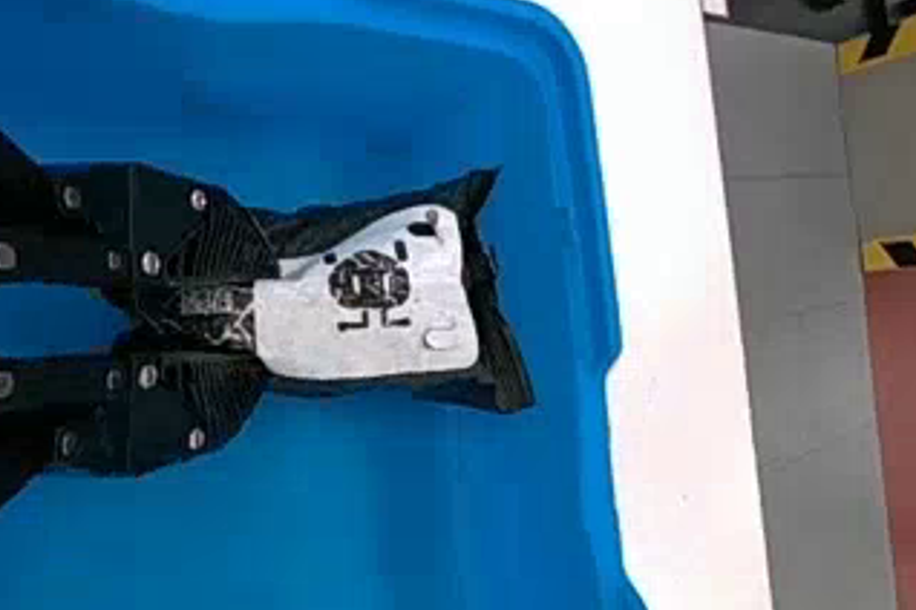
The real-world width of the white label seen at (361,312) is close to forty-two millimetres.
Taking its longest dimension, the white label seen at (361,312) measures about sixty-two millimetres.
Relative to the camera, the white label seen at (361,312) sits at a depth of one hundred eighty-five millimetres.
